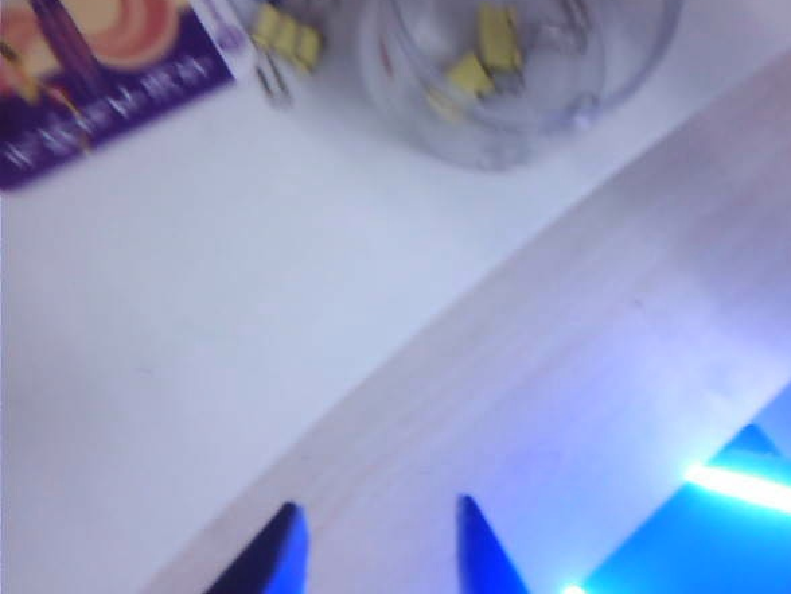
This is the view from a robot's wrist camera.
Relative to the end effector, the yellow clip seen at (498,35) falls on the right.
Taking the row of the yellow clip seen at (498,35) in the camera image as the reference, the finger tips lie below it.
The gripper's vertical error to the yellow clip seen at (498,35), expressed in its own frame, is 4.2 centimeters up.
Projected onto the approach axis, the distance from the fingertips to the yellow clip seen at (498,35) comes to 20.3 centimeters.
